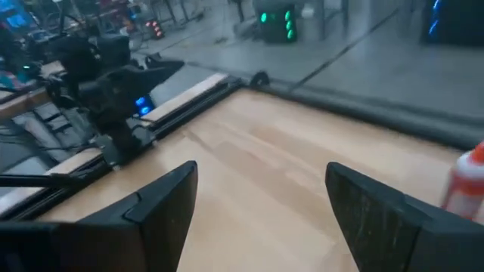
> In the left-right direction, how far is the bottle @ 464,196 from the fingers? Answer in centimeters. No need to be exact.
right 24 cm
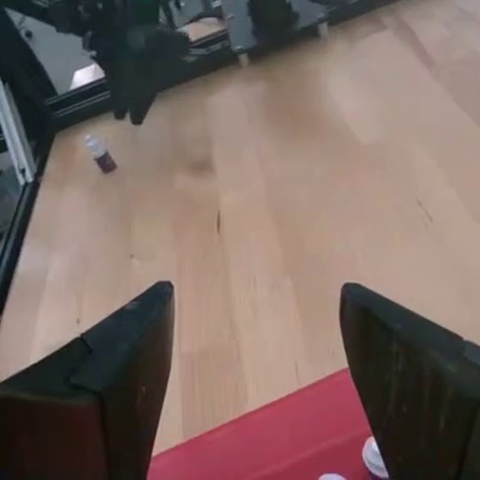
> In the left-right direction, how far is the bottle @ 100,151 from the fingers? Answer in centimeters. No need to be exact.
left 15 cm
